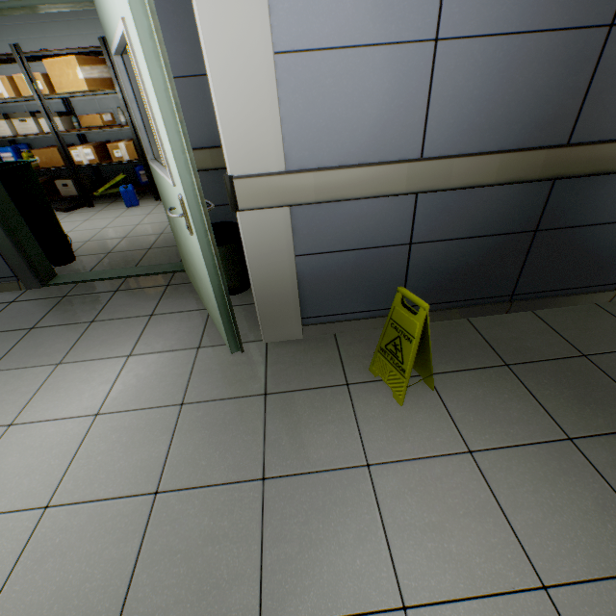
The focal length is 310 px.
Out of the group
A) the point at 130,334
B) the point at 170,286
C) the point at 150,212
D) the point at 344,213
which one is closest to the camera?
the point at 344,213

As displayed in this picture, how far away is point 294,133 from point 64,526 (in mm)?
2090

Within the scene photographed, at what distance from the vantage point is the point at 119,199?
5957 millimetres

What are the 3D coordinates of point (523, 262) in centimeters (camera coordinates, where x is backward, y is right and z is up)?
(-209, 146, 31)

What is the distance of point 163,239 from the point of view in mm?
4086

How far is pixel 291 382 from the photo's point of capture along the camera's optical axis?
1.92 m

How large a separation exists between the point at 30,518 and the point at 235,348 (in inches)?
48.9

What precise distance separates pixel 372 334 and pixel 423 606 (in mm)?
1445

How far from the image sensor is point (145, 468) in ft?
5.05

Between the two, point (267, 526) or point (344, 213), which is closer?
point (267, 526)

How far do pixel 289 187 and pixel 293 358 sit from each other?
109cm

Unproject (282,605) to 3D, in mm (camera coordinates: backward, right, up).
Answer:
(-1092, -90, -1056)

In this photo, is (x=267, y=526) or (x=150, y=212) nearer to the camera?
(x=267, y=526)

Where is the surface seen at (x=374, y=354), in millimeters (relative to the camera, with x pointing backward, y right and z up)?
(-1878, 408, -285)

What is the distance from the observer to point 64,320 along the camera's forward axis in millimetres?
2666

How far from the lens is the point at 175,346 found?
2.29 m

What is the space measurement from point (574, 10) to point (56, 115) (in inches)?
262

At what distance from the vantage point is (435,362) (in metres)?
1.98

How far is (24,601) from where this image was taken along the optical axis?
115cm

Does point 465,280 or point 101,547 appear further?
point 465,280

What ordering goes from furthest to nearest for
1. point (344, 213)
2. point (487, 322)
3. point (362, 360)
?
point (487, 322) → point (362, 360) → point (344, 213)

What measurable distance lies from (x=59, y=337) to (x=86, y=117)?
178 inches

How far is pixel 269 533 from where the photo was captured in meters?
1.27
